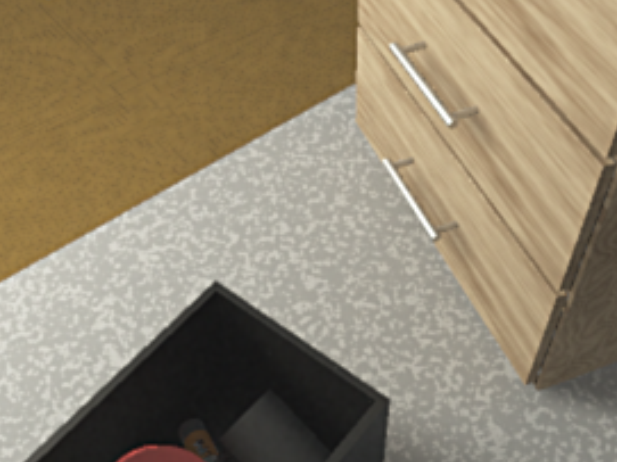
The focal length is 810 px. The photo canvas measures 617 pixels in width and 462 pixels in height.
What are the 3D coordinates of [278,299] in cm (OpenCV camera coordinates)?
(-3.6, 8.1, 95.8)

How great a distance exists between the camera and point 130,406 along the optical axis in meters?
0.736

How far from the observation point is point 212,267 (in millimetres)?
990

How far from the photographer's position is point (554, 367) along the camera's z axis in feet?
2.772

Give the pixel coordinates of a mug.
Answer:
[272,451]

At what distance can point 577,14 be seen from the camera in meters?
0.589

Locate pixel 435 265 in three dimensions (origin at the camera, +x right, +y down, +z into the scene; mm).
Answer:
(152, 41, 984)

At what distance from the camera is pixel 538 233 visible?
0.742m

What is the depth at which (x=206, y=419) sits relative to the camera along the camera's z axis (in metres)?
0.858

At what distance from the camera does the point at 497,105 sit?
2.429 ft

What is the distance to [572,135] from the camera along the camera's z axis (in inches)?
25.28
